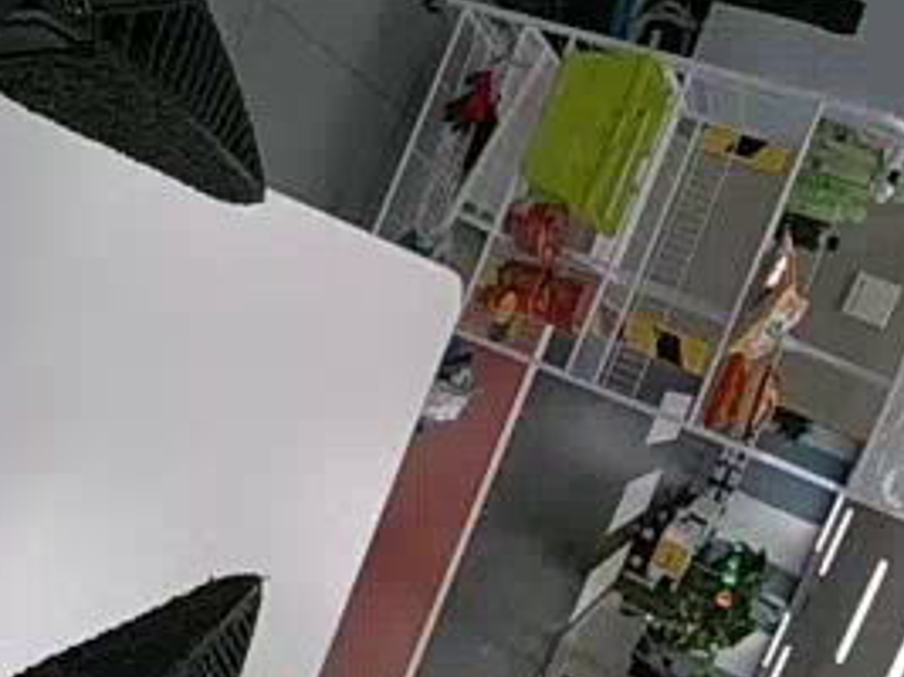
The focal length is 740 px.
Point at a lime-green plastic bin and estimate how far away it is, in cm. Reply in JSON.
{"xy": [607, 106], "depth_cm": 153.2}
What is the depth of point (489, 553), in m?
3.839
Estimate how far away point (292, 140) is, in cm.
145.7
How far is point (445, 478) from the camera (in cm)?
295.9
